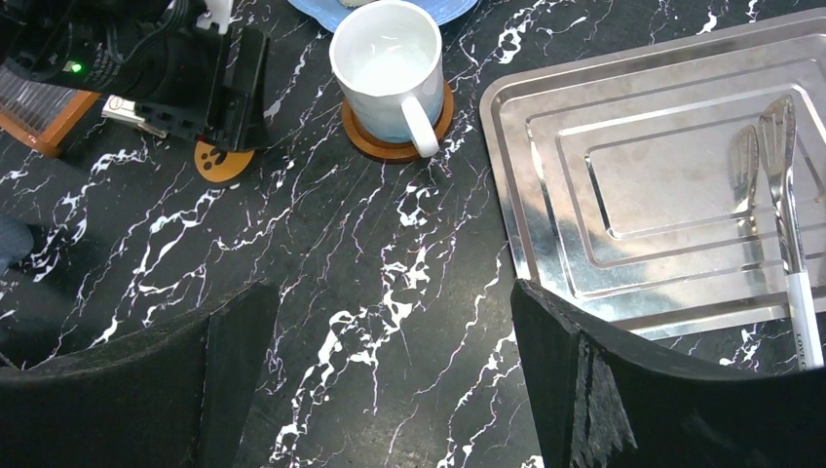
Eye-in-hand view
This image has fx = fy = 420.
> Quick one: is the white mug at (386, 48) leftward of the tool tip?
Yep.
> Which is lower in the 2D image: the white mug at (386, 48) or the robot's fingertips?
The robot's fingertips.
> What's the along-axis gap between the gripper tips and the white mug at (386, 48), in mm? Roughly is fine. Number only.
250
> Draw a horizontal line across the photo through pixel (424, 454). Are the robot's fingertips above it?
Yep.
